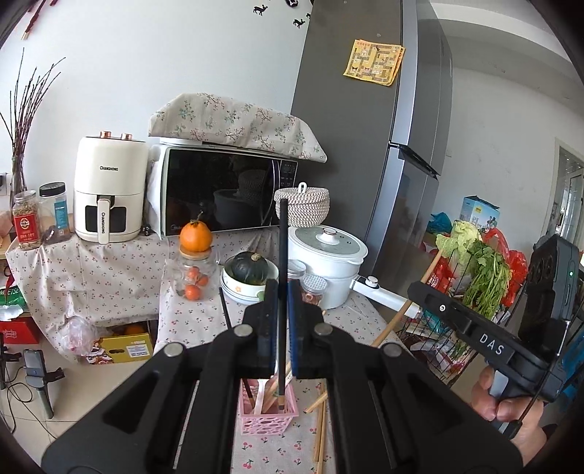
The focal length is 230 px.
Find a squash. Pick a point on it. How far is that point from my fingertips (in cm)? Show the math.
Where the fingertips would meet: pixel (281, 287), depth ≈ 13.1 cm
Squash: pixel (250, 269), depth ≈ 55.8 cm
Forward = object depth - fingertip depth = 55.8 - 13.1 = 42.7 cm
Right of the fingertips ≈ -7.9 cm
Down from the fingertips ≈ 6.6 cm
Straight-line distance = √(forward² + right² + down²) = √(42.7² + (-7.9)² + 6.6²) = 43.9 cm
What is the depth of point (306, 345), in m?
0.072
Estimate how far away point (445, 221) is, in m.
2.167
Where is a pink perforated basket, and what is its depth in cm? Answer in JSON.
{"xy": [272, 422], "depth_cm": 22.0}
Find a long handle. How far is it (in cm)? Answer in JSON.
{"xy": [104, 203], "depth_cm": 41.4}
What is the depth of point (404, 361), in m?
0.056
